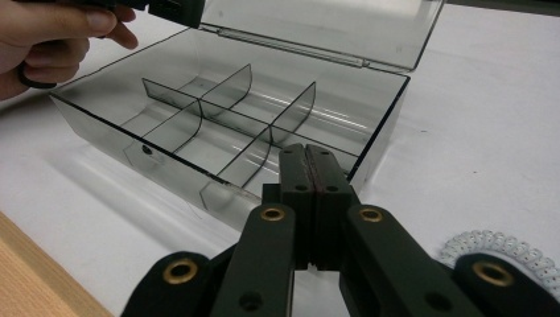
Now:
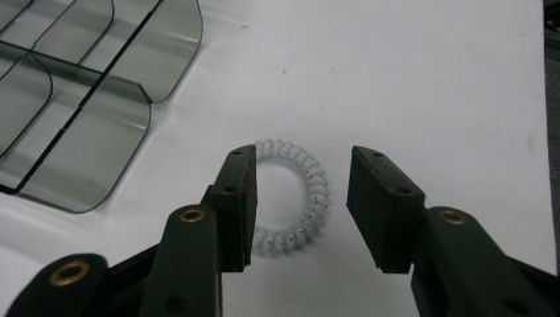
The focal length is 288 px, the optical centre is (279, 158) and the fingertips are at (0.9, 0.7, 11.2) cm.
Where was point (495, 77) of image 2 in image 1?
out of view
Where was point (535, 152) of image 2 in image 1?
out of view
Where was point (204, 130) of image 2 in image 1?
[406, 212]
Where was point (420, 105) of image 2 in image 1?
out of view
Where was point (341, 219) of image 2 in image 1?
out of view
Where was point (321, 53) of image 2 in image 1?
[507, 161]
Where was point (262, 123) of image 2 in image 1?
[465, 215]
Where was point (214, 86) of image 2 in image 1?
[408, 175]
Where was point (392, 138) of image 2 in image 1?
out of view
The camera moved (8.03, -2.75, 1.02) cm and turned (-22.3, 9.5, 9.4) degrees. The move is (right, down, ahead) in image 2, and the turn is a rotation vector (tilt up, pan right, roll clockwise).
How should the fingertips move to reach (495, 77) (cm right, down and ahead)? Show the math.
In image 1: out of view, so can't triangulate
Estimated depth: about 16.7 cm
Right of the camera: about 12.7 cm
Down from the camera: about -4.8 cm
Offset = (right, down, depth) - fingertips = (12.7, -4.8, 16.7) - (0.9, 0.7, 11.2) = (11.8, -5.5, 5.5) cm
Between the fingers? no
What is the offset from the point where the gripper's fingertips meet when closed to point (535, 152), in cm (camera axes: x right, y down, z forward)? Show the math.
In image 1: out of view, so can't triangulate
Estimated depth: about 14.7 cm
Right of the camera = (x - centre x) * depth / focal length = (535 - 279) * 14.7 / 288 = 13.1 cm
Down from the camera = (y - centre y) * depth / focal length = (152 - 158) * 14.7 / 288 = -0.3 cm
Offset = (right, down, depth) - fingertips = (13.1, -0.3, 14.7) - (0.9, 0.7, 11.2) = (12.2, -1.0, 3.5) cm
Between the fingers? no
